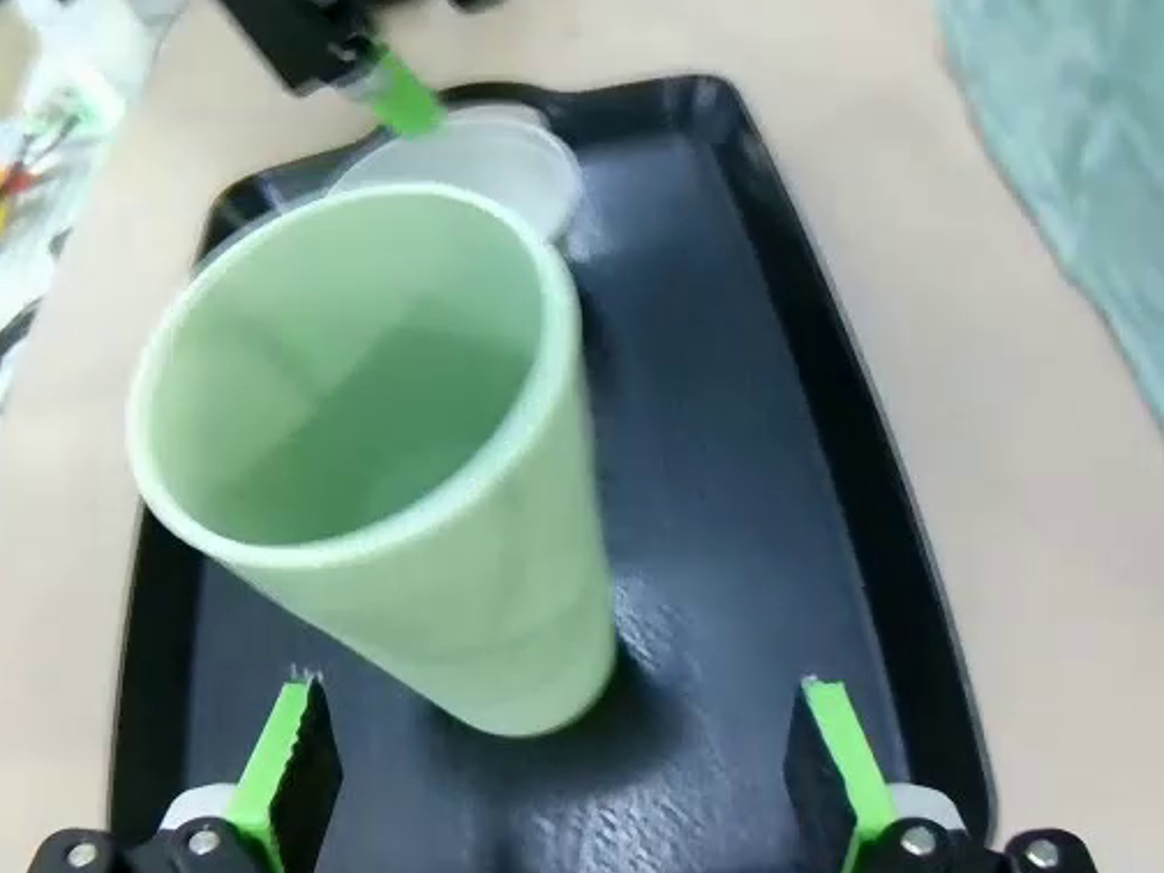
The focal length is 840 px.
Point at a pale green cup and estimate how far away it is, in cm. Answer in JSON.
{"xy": [359, 421], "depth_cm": 21.2}
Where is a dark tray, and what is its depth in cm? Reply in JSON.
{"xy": [767, 555], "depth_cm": 28.5}
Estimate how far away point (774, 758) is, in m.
0.249
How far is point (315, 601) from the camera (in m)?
0.137
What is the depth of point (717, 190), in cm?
38.6
